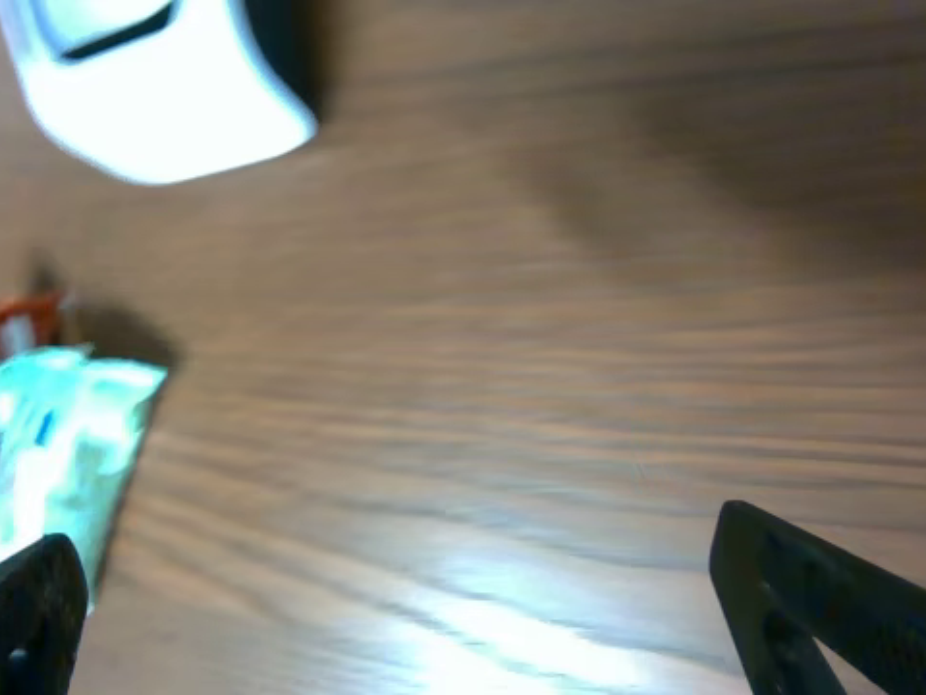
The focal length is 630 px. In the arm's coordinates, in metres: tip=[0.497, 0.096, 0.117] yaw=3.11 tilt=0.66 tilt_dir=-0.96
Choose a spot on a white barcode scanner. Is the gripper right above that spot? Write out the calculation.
White barcode scanner: at (163, 80)
Where the gripper would land: (536, 479)
Error right in the picture ≈ -0.106 m
Error up in the picture ≈ 0.130 m
Picture right, in the arm's axes = (cos(yaw), sin(yaw)) = (cos(3.11), sin(3.11)) = (-1.000, 0.032)
Picture up, in the arm's axes = (-sin(yaw), cos(yaw)) = (-0.032, -1.000)
Move = error right × picture right + error up × picture up = -0.106 × (-1.000, 0.032) + 0.130 × (-0.032, -1.000) = (0.102, -0.133) m
New position = tip + move = (0.497, 0.096) + (0.102, -0.133) = (0.599, -0.037) m
Length of the move = √(0.102² + (-0.133)²) = 0.168 m
Lined up (within 0.02 m)? 0.168 ≥ 0.02, so no
